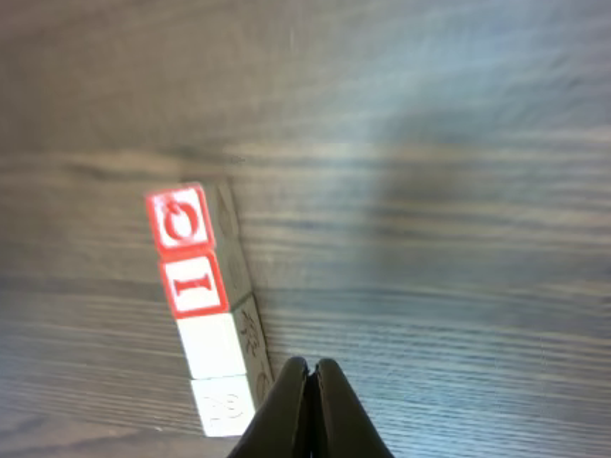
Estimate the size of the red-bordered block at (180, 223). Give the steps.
Actual span ≈ 3.0 cm
Edge pixels: (173, 189), (187, 253)
Apparent span = √((187 - 173)² + (253 - 189)²) = 66 px
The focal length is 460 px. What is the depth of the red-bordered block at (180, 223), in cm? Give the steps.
Depth = focal length × actual span / apparent span = 460 × 3.0 / 66 = 20.9 cm
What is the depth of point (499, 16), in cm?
19.5
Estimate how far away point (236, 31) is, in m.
0.223
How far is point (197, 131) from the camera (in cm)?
23.5
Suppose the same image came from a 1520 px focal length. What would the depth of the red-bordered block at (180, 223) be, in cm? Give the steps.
Depth = focal length × actual span / apparent span = 1520 × 3.0 / 66 = 69.1 cm
